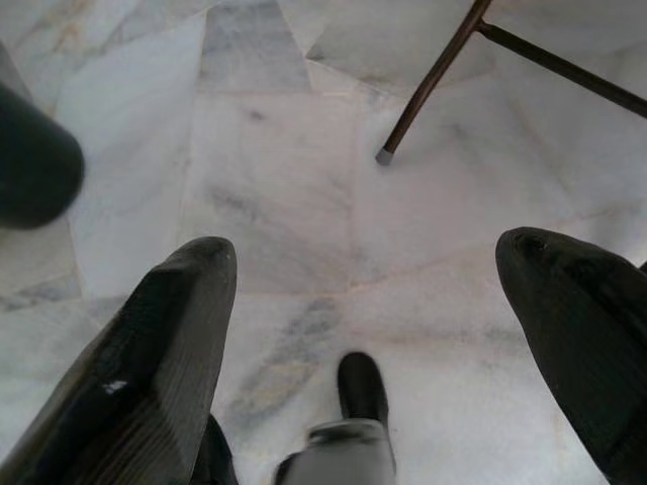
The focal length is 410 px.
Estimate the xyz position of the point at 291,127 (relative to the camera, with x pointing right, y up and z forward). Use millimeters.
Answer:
(-58, 204, 754)

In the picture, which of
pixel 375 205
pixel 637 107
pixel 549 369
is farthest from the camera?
pixel 375 205

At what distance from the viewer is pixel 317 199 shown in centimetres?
71.7

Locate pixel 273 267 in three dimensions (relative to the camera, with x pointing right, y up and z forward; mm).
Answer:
(-85, -52, 701)

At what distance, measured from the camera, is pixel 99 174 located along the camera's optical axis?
81.8 centimetres

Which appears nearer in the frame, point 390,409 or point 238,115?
point 390,409

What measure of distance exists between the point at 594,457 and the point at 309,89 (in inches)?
30.22

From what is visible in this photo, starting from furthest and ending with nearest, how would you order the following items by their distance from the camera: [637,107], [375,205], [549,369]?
[375,205] → [637,107] → [549,369]

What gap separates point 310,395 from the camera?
2.116 ft

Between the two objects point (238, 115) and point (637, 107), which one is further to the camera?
point (238, 115)

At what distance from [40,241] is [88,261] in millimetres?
125

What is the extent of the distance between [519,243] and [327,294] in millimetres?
597

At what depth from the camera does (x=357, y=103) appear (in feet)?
2.443

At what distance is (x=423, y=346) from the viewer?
63.8cm

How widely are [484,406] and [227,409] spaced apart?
402mm

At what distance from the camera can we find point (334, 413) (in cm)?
63.4

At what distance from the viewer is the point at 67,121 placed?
851mm

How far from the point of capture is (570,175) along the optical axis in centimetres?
66.3

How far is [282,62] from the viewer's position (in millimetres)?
785

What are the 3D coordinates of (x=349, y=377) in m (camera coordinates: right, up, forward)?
(0.041, -0.215, 0.623)

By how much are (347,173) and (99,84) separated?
570mm

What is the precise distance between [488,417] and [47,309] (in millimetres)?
798
